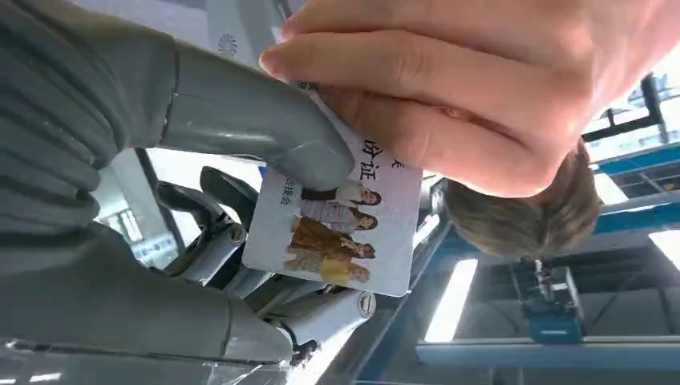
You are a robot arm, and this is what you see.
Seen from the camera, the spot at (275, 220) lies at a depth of 117 millimetres.
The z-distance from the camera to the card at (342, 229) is 117 millimetres.
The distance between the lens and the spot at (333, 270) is 117 millimetres.
